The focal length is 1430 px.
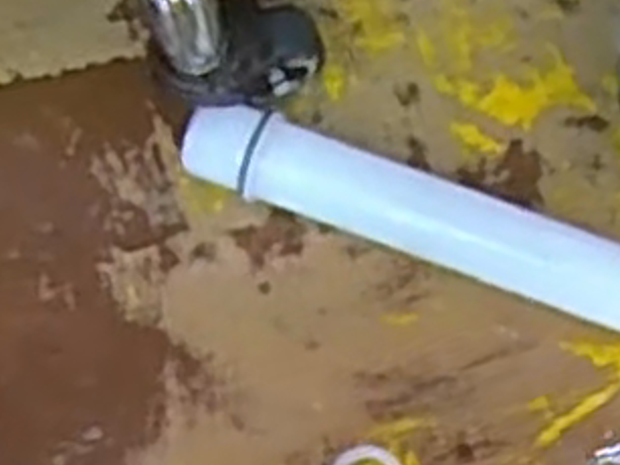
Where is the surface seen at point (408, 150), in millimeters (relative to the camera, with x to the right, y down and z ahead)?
(35, -29, 509)

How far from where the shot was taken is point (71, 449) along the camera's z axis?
0.507m

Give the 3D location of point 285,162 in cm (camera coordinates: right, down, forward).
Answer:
(-0.8, -2.4, 49.0)

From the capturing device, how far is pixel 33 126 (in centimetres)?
52.9

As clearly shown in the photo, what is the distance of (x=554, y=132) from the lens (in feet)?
1.656

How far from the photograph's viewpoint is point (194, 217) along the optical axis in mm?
515

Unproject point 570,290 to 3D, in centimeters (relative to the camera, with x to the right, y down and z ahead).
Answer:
(9.0, 2.0, 48.6)

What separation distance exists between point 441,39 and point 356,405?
0.444ft

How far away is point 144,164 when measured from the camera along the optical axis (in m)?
0.521

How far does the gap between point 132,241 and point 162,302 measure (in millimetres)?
25

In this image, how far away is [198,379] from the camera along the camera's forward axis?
0.505m

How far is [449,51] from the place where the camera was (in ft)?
1.695

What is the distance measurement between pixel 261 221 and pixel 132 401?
3.02 inches

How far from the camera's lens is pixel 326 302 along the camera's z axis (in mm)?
505

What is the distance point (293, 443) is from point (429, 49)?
0.489 ft

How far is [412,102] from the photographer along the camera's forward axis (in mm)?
514

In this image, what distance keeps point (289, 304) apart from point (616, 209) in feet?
0.394

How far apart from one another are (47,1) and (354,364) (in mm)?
175
